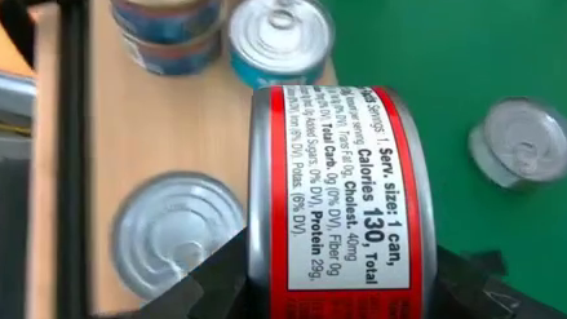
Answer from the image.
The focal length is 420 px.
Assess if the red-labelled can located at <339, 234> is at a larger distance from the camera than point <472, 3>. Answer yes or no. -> No
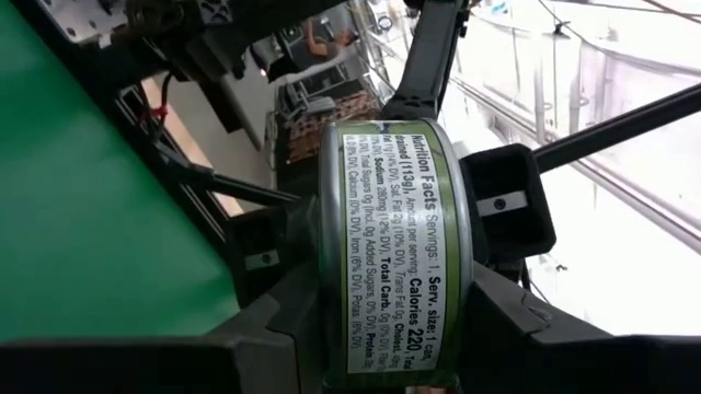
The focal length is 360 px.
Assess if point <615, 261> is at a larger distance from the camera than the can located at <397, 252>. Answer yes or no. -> Yes
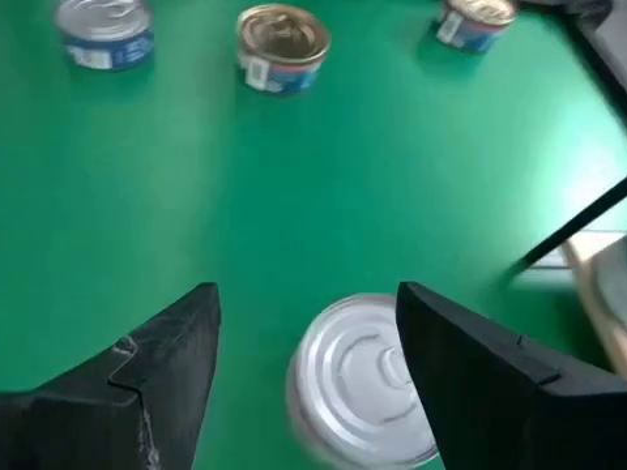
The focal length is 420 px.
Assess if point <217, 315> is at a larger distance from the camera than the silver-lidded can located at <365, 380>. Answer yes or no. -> No
